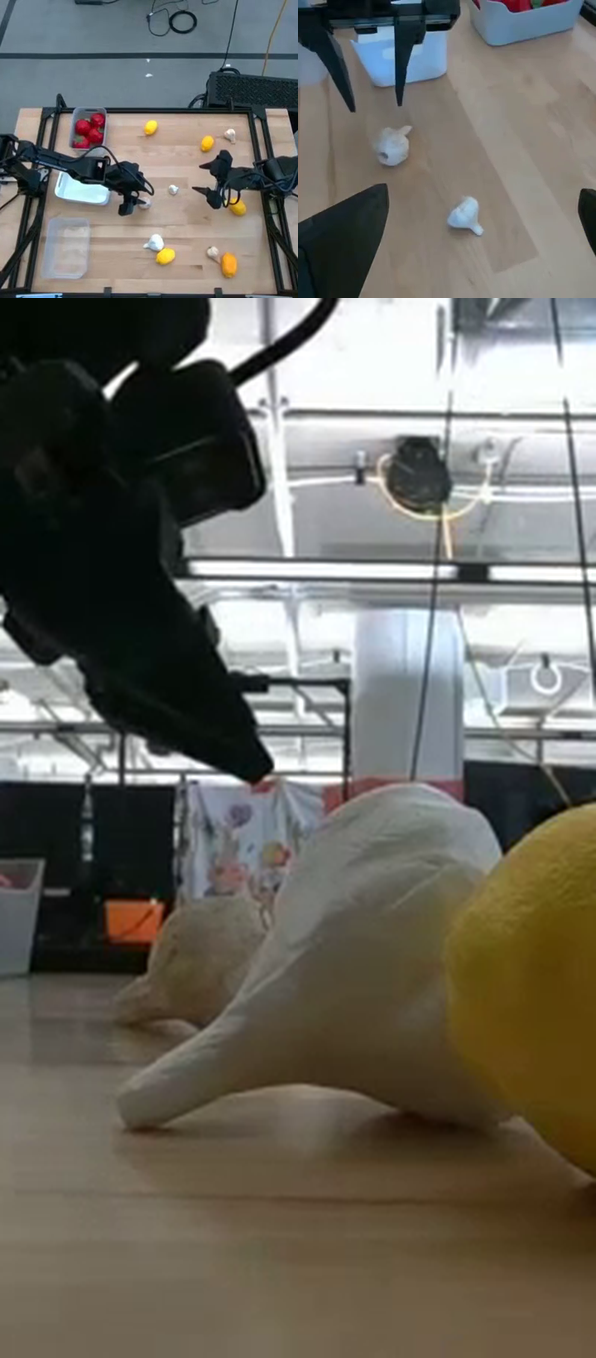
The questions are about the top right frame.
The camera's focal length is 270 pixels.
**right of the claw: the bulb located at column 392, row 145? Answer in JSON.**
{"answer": false}

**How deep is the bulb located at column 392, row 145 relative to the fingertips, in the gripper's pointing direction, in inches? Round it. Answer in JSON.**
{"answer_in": 8}

